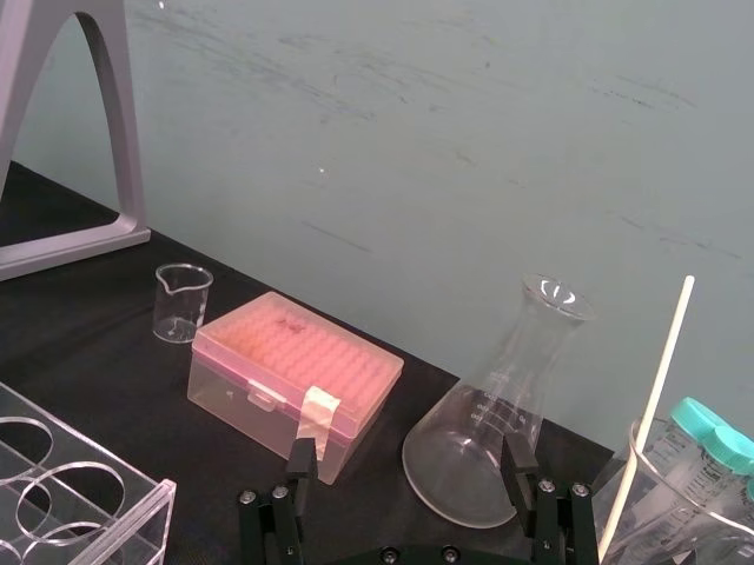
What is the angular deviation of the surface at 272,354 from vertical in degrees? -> 88
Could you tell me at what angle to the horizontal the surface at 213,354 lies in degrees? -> 82
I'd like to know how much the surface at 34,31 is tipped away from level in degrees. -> 88
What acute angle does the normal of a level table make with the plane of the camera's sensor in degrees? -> 25
